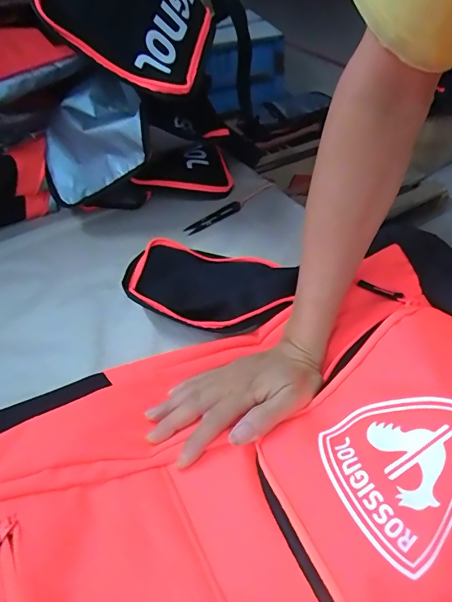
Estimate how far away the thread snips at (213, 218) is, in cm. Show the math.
Endpoints: (184, 231), (241, 203)
Physical size ≈ 10.0 cm
Size in pixels = √((241 - 184)² + (231 - 203)²) = 64 px
Focal length ≈ 420 px
Distance from the camera = focal length × physical size / size in pixels = 420 × 10.0 / 64 = 65.6 cm
